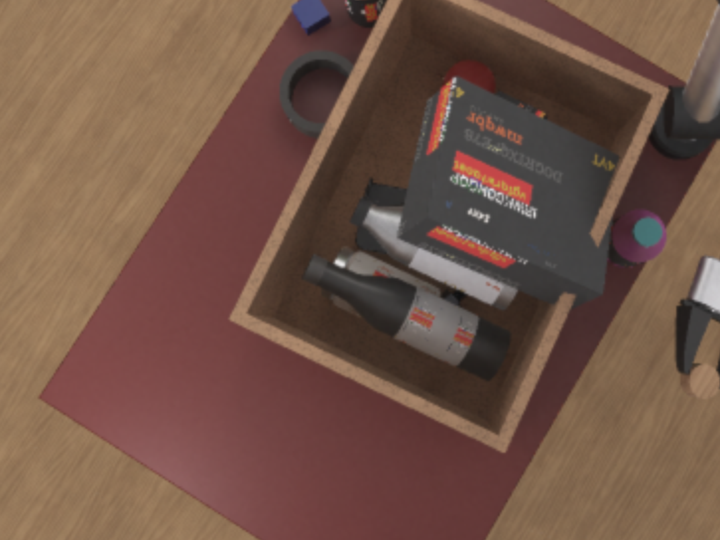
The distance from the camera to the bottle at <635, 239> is 1.25 meters.
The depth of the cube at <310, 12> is 1.40 meters.
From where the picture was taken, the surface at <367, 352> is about 1.40 meters away.
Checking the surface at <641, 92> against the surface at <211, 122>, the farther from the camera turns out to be the surface at <211, 122>.
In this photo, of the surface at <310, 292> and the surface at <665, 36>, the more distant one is the surface at <665, 36>.
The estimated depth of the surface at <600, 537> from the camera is 2.02 meters.
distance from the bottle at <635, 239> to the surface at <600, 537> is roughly 0.92 meters
